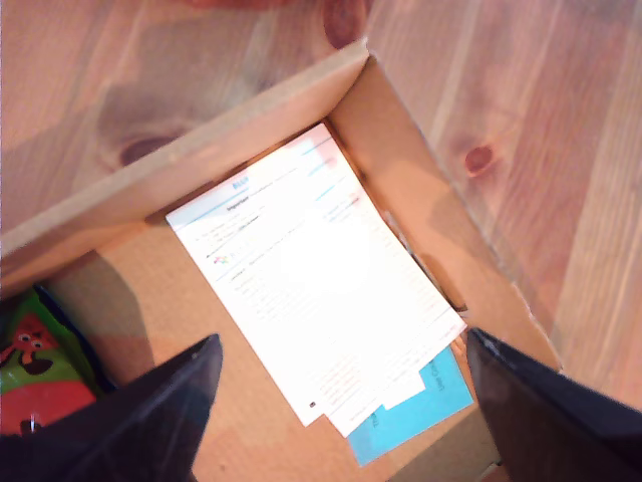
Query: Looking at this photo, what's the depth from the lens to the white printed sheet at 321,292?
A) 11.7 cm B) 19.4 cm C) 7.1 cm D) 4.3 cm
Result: B
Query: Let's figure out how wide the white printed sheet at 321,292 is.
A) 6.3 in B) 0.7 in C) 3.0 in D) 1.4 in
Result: C
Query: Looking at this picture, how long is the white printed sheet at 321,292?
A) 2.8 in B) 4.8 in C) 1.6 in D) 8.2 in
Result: B
